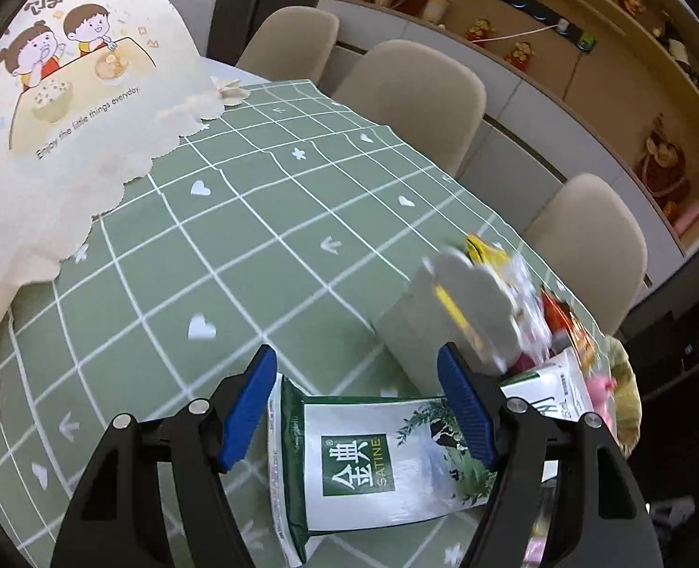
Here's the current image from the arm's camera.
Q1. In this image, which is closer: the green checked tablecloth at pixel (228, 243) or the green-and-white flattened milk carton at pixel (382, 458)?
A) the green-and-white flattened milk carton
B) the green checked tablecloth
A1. A

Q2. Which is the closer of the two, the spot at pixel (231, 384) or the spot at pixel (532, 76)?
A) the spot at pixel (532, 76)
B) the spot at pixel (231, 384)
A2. B

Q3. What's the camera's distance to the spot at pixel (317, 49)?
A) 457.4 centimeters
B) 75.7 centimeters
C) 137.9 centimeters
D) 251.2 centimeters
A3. B

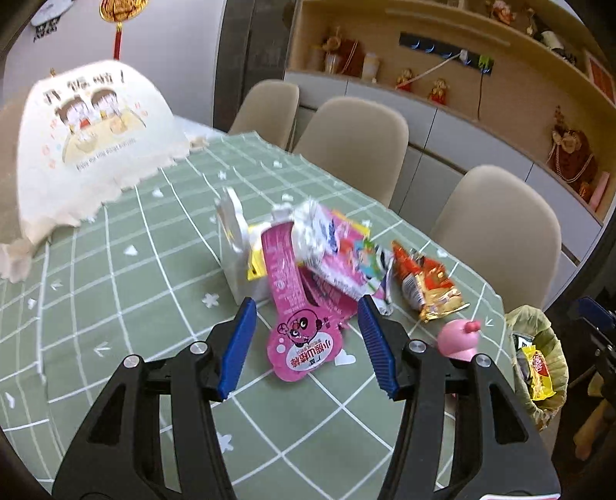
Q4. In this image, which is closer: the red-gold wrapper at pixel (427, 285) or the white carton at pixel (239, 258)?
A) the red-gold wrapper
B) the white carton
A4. B

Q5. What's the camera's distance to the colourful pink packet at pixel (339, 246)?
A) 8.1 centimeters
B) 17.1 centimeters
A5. B

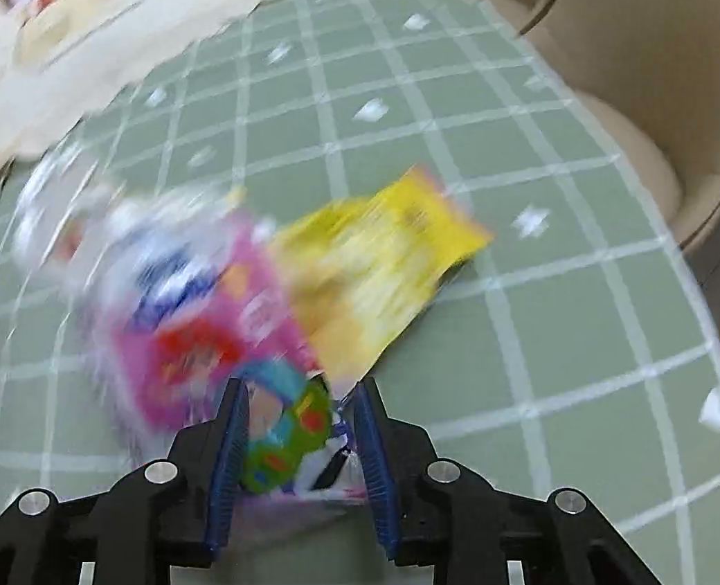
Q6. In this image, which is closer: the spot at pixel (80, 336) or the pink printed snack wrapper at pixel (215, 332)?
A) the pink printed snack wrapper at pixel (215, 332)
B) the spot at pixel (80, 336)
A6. A

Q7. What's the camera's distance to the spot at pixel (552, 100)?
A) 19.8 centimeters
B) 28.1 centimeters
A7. A

